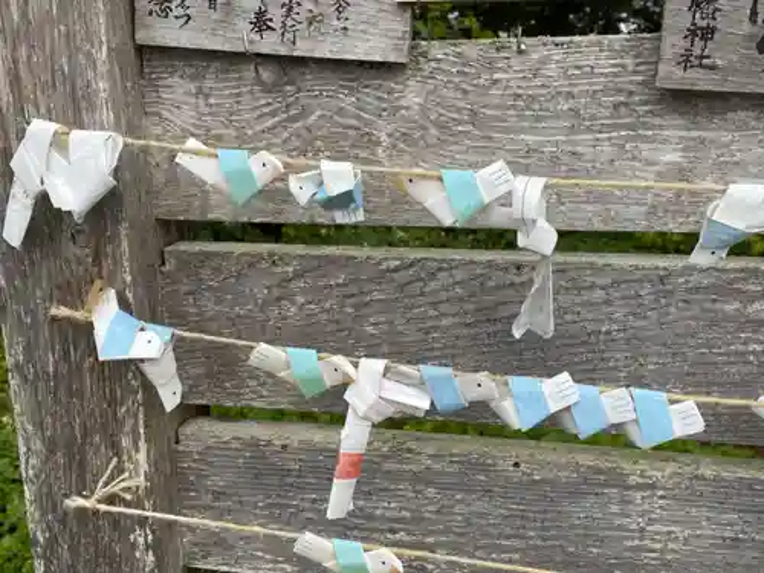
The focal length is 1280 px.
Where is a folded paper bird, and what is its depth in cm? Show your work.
Position in the image: (136, 346)
Endpoints: (93, 294), (182, 393)
Size in the image = sqrt((182 - 93)**2 + (393 - 294)**2) = 133 px
Real size ~ 12.6 cm
Depth = focal length * real size / size in the image = 1280 * 12.6 / 133 = 121.3 cm
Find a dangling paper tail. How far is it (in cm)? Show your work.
Position in the image: (349, 463)
Endpoints: (336, 518), (358, 414)
Size in the image = sqrt((358 - 336)**2 + (518 - 414)**2) = 106 px
Real size ~ 9.6 cm
Depth = focal length * real size / size in the image = 1280 * 9.6 / 106 = 115.9 cm
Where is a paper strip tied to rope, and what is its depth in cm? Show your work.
Position in the image: (540, 245)
Endpoints: (530, 178), (540, 335)
Size in the image = sqrt((540 - 530)**2 + (335 - 178)**2) = 157 px
Real size ~ 13.3 cm
Depth = focal length * real size / size in the image = 1280 * 13.3 / 157 = 108.4 cm
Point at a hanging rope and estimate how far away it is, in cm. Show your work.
Position in the image: (436, 174)
Endpoints: (64, 133), (725, 188)
Size in the image = sqrt((725 - 64)**2 + (188 - 133)**2) = 663 px
Real size ~ 54.5 cm
Depth = focal length * real size / size in the image = 1280 * 54.5 / 663 = 105.2 cm
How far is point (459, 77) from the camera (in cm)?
114.7
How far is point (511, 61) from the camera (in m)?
1.13
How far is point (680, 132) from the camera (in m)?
1.13
